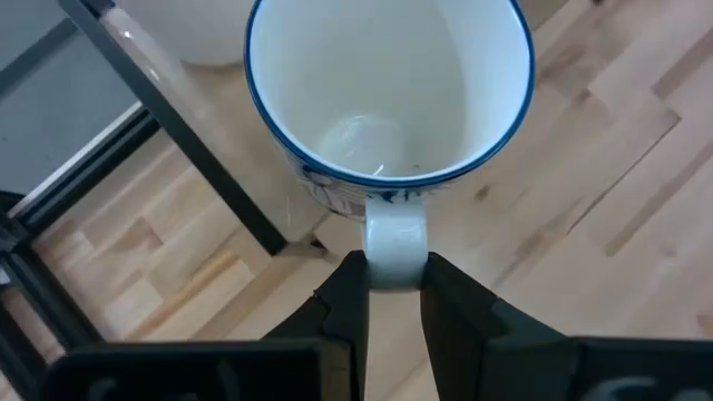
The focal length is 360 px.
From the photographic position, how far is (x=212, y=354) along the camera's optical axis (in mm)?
34

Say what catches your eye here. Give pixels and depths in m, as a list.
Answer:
- patterned mug [384,89]: 0.149 m

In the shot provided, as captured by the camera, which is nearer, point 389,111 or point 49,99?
point 389,111

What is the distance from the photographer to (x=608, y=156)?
0.357m

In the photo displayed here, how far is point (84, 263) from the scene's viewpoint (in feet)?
1.201

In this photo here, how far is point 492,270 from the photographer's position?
34.6 cm

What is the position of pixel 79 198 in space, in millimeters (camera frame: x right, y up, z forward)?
(-298, 6, 379)

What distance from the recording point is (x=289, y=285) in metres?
0.353

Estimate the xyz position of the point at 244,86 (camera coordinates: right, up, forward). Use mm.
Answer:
(-73, 74, 226)

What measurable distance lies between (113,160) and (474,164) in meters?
0.409

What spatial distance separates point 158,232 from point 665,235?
0.501 metres

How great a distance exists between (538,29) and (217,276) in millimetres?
422

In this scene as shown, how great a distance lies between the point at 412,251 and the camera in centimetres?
9.9

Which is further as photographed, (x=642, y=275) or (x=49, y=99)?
(x=49, y=99)

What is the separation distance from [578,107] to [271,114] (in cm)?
37.5

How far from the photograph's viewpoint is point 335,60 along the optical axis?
13.6 cm

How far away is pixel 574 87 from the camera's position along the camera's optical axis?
370mm

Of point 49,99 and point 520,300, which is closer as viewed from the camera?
point 520,300
